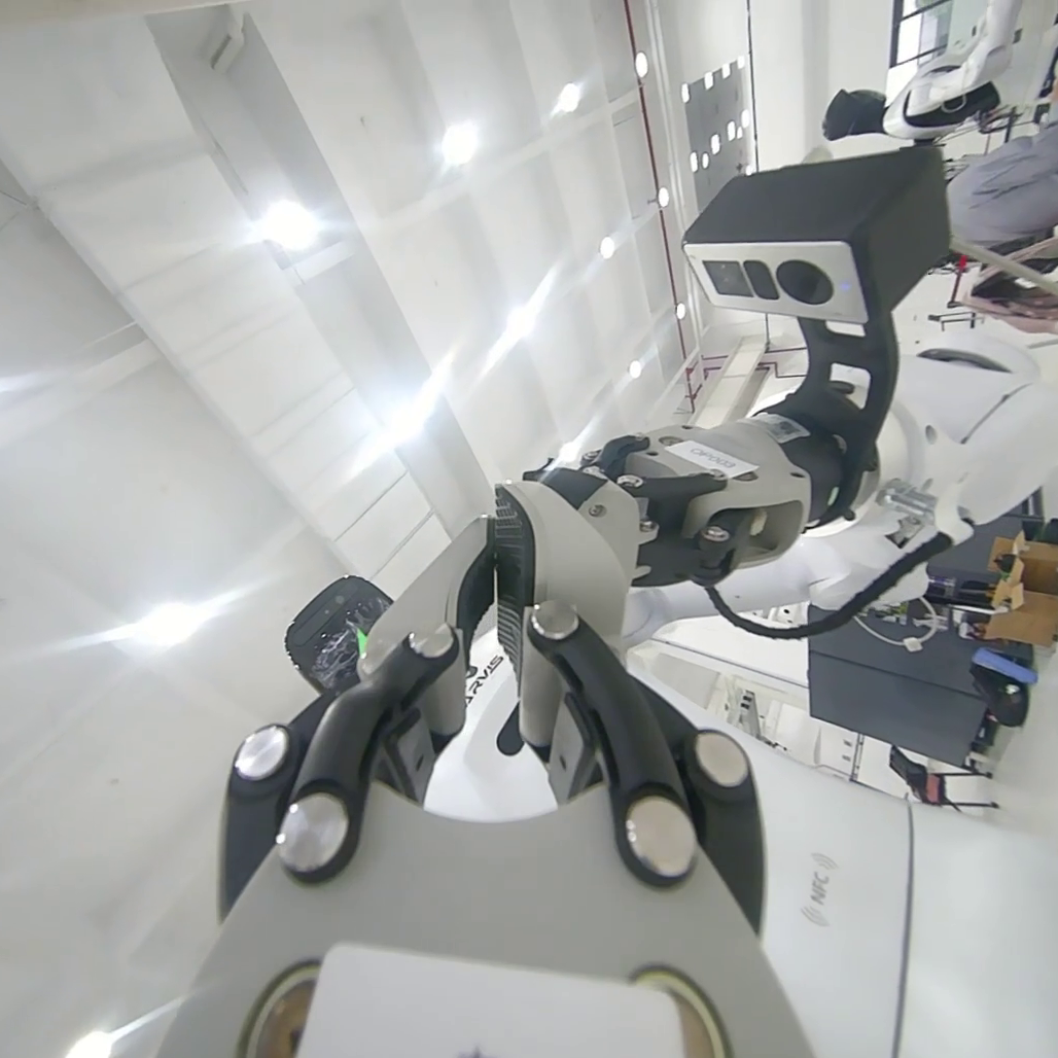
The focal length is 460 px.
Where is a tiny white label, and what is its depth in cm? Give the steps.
Pixel: (717, 462)
Opposite edges: (673, 445), (746, 472)
Size in pixels = sqrt((746 - 673)**2 + (472 - 445)**2) = 78 px
True size ~ 3.4 cm
Distance = focal length * true size / size in pixels = 460 * 3.4 / 78 = 20.1 cm
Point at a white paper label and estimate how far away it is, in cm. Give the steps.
Pixel: (388, 1017)
Opposite edges: (309, 1015), (677, 1015)
Size in pixels = 677 - 309 = 368 px
True size ~ 3.6 cm
Distance = focal length * true size / size in pixels = 460 * 3.6 / 368 = 4.5 cm
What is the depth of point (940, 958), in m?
0.239
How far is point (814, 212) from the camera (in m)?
0.133
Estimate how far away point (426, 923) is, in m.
0.050
